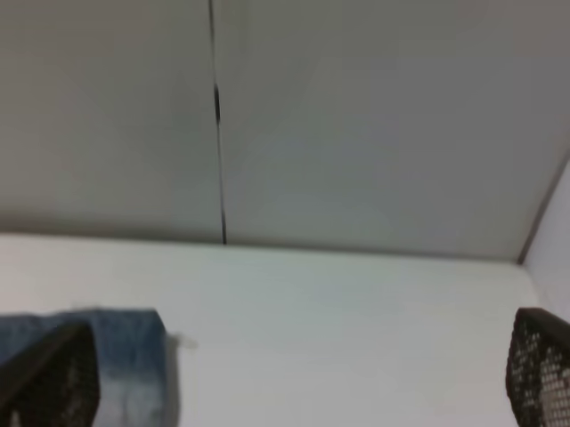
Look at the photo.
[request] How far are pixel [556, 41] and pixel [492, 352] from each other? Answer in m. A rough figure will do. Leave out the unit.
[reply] 0.34
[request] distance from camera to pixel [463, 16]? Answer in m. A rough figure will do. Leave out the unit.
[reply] 0.54
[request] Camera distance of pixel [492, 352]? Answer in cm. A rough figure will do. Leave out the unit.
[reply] 62
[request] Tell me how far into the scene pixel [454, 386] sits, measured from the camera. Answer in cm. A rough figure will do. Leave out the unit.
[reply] 58
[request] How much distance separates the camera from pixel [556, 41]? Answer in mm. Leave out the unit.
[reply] 555
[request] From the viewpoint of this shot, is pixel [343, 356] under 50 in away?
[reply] Yes.
